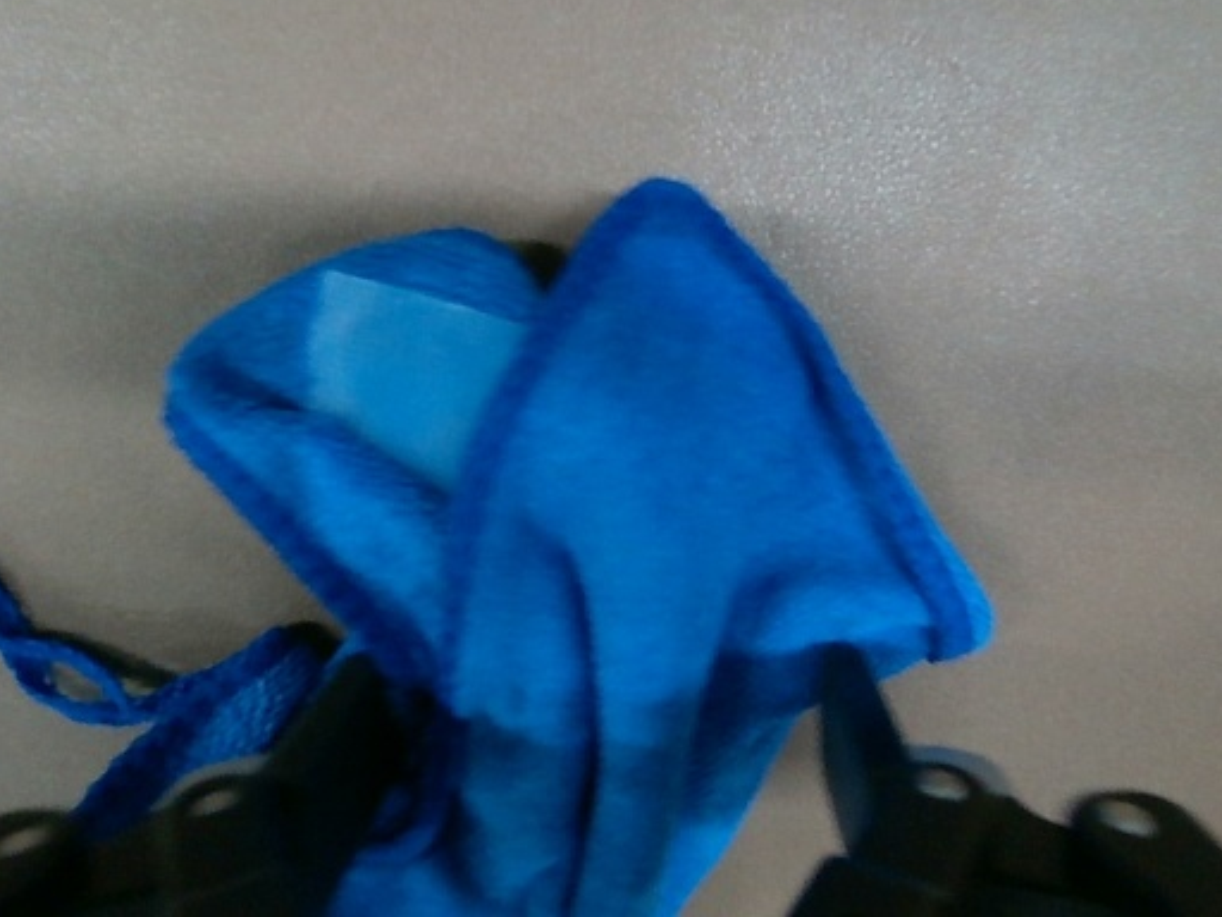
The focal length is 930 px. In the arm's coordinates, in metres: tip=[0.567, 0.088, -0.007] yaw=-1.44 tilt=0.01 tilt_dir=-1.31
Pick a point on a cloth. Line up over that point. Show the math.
Cloth: at (638, 488)
Where the gripper would land: (606, 683)
Offset right in the image ≈ 0.006 m
Offset up in the image ≈ 0.046 m
Image right, in the arm's axes = (cos(yaw), sin(yaw)) = (cos(-1.44), sin(-1.44)) = (0.130, -0.991)
Image up, in the arm's axes = (-sin(yaw), cos(yaw)) = (0.991, 0.130)
Move = offset right · image right + offset up · image up = 0.006 · (0.130, -0.991) + 0.046 · (0.991, 0.130) = (0.046, 0.000) m
New position = tip + move = (0.567, 0.088) + (0.046, 0.000) = (0.613, 0.088) m
Length of the move = √(0.046² + 0.000²) = 0.046 m
Lined up before moving (within 0.02 m)? 0.046 ≥ 0.02, so no
